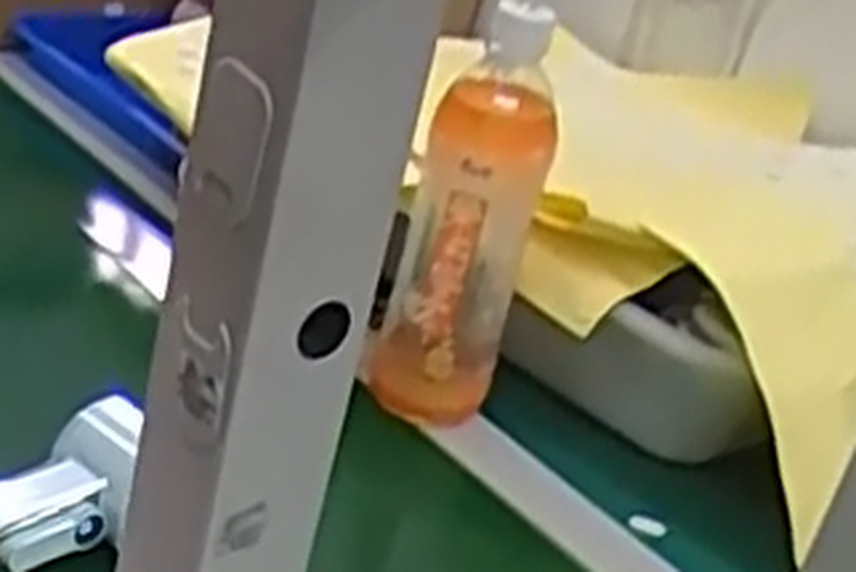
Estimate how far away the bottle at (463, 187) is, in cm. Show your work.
Opposite edges: (528, 2), (411, 419)
True size ≈ 22.2 cm
Size in pixels = √((528 - 411)² + (419 - 2)²) = 433 px
Focal length ≈ 1590 px
Depth = focal length × true size / size in pixels = 1590 × 22.2 / 433 = 81.5 cm
